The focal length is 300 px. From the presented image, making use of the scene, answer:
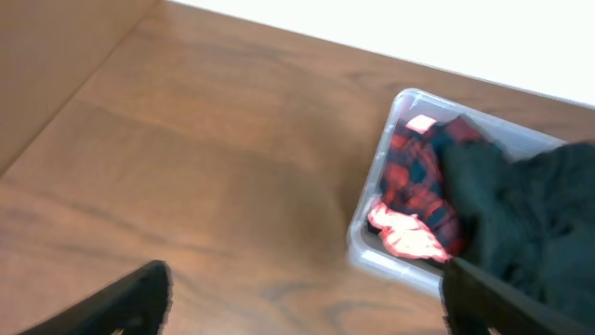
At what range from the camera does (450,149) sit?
39.8cm

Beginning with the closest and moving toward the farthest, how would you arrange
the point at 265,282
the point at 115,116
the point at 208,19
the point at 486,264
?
1. the point at 486,264
2. the point at 265,282
3. the point at 115,116
4. the point at 208,19

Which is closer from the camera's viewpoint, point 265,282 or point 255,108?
point 265,282

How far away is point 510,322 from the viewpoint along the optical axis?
0.060 metres

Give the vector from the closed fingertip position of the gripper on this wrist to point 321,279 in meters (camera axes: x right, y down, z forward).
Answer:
(0.034, 0.135, 0.362)

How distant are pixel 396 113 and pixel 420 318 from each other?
12.09 inches

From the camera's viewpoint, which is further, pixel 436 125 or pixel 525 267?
pixel 436 125

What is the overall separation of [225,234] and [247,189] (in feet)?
0.274

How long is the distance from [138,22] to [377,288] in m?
0.750

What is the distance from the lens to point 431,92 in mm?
651

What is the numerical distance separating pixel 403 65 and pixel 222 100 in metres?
0.409

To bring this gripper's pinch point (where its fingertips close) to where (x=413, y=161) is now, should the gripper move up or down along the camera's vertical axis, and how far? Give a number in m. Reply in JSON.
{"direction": "up", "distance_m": 0.043}

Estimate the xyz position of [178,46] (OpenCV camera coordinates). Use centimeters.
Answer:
(-26.7, -27.0, 66.4)

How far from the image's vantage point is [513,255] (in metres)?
0.362

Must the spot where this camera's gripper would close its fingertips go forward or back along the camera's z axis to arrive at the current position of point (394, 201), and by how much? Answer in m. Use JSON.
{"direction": "forward", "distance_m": 0.332}

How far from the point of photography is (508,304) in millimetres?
63

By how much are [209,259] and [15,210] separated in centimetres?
32.1

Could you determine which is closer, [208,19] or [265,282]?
[265,282]

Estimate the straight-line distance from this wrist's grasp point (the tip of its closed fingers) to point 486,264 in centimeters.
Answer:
34.2

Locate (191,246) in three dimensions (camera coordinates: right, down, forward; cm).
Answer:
(-16.7, 12.1, 46.7)

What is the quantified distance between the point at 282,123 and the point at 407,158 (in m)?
0.259

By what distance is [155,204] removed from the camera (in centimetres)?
49.4

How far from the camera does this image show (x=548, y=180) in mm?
417

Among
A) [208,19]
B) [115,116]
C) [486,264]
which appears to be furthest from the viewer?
[208,19]

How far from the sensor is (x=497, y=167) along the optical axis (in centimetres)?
38.4

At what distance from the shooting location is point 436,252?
0.412 meters

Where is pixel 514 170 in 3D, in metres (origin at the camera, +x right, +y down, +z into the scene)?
(0.293, 0.004, 0.408)
